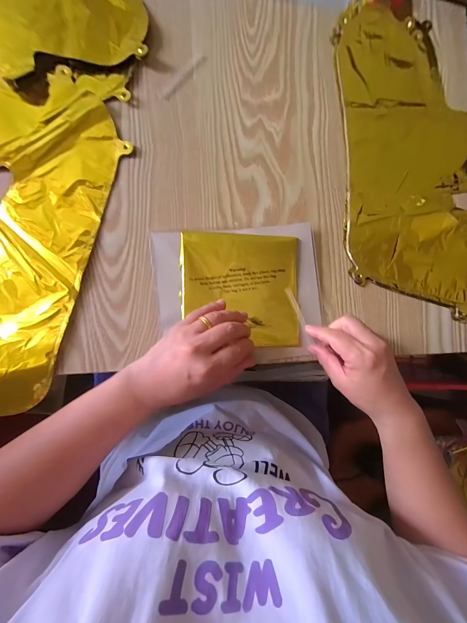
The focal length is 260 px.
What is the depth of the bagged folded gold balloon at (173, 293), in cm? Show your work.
Edges: (157, 297), (320, 297)
True span ≈ 19.5 cm
Span in the image = 320 - 157 = 163 px
Depth = focal length · true span / span in the image = 260 · 19.5 / 163 = 31.1 cm
